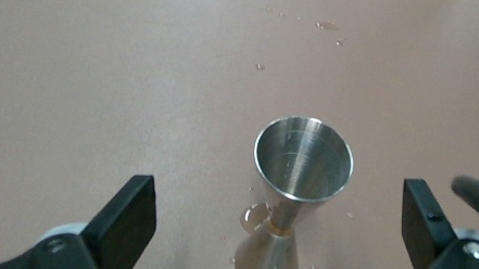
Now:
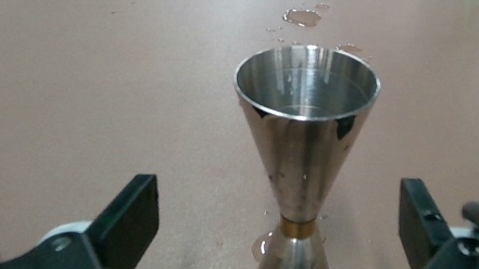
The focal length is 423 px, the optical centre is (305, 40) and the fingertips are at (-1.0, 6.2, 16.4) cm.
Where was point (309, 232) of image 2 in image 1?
[288, 233]
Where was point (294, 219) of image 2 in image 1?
[278, 226]
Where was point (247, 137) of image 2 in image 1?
[238, 116]
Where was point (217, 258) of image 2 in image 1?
[212, 225]
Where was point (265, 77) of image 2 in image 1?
[272, 138]
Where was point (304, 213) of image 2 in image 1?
[286, 225]
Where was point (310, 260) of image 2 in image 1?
[286, 248]
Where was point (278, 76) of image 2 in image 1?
[281, 136]
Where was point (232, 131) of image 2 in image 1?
[227, 110]
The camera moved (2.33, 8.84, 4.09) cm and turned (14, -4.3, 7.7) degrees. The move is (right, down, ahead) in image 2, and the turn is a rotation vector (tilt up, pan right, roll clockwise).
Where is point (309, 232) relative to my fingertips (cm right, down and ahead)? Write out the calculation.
Same point in image 1: (288, 233)
Lens distortion: small
Corrected for the turn = (288, 233) rotated by (-14, 4.3, -7.7) degrees = (358, 376)
Shift in y = 376 - 232 = 144 px
Pixels from centre = 376 - 40 = 336 px
Depth = (focal length · move down - pixels from centre · move ahead) / shift = (423 · 8.84 - 336 · 4.09) / 144 = (3739.32 - 1374.24) / 144 = 2365.08 / 144 = 16.4 cm
Right of the camera = (x - centre x) · depth / focal length = (309 - 305) · 16.4 / 423 = 0.2 cm
Down from the camera = (y - centre y) · depth / focal length = (232 - 40) · 16.4 / 423 = 7.4 cm
From the fingertips = (right, down, depth) - fingertips = (0.2, 7.4, 16.4) - (-1.0, 6.2, 16.4) = (1.2, 1.2, 0.0) cm
Between the fingers? maybe
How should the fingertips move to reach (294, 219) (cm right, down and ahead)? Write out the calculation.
Same point in image 1: (278, 226)
Lens distortion: small
Corrected for the turn = (278, 226) rotated by (-14, 4.3, -7.7) degrees = (345, 367)
Shift in y = 367 - 219 = 148 px
Pixels from centre = 367 - 40 = 327 px
Depth = (focal length · move down - pixels from centre · move ahead) / shift = (423 · 8.84 - 327 · 4.09) / 148 = (3739.32 - 1337.43) / 148 = 2401.89 / 148 = 16.2 cm
Right of the camera = (x - centre x) · depth / focal length = (294 - 305) · 16.2 / 423 = -0.4 cm
Down from the camera = (y - centre y) · depth / focal length = (219 - 40) · 16.2 / 423 = 6.9 cm
From the fingertips = (right, down, depth) - fingertips = (-0.4, 6.9, 16.2) - (-1.0, 6.2, 16.4) = (0.6, 0.7, -0.2) cm
Between the fingers? yes
